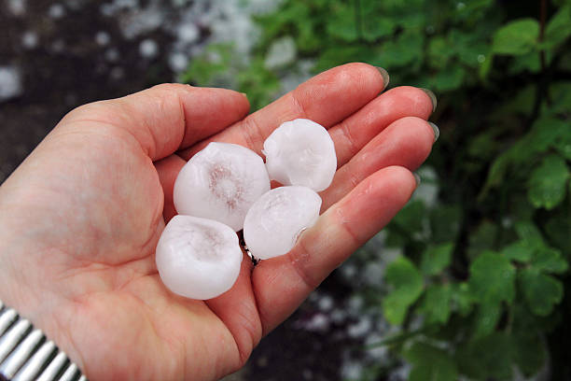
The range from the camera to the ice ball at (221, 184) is 243 millimetres.
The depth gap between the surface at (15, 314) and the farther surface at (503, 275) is 37 millimetres.
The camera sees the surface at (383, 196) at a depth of 220 millimetres.
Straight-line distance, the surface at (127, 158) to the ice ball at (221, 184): 32 millimetres.
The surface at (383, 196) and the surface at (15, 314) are 107 millimetres apart.
